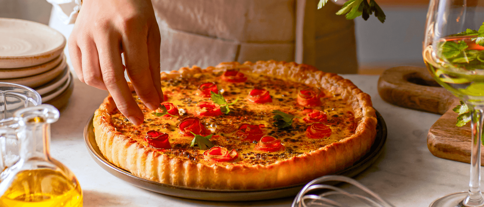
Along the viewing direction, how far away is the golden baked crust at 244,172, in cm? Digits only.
49.9
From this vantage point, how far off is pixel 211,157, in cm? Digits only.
53.4
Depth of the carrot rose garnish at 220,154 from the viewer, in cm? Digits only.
53.9
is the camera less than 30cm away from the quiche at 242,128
no
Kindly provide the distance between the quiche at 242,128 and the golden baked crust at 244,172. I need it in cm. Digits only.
11.1
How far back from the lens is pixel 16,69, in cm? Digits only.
61.8
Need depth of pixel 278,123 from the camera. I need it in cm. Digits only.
61.6
